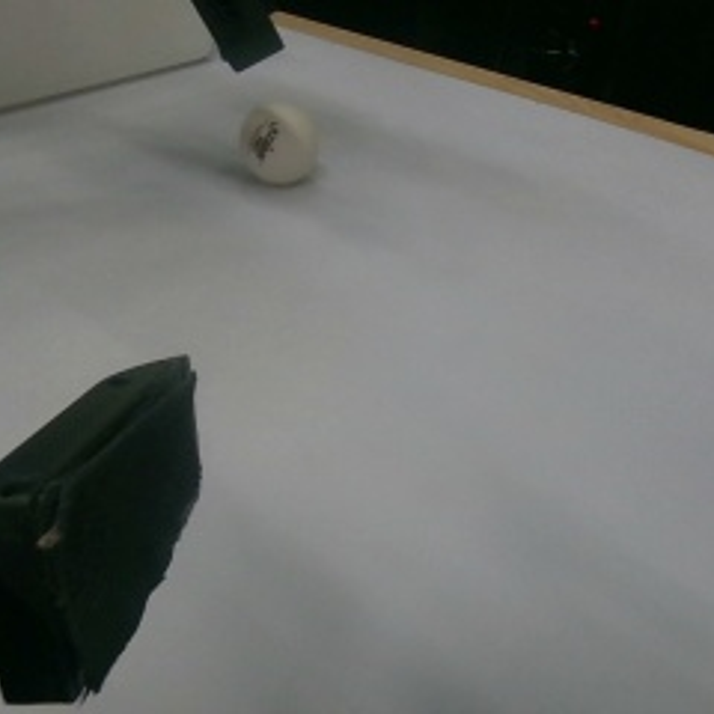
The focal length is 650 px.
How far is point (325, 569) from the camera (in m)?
0.171
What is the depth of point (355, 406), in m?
0.217
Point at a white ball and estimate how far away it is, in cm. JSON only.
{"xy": [281, 132], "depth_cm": 31.2}
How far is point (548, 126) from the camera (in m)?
0.422
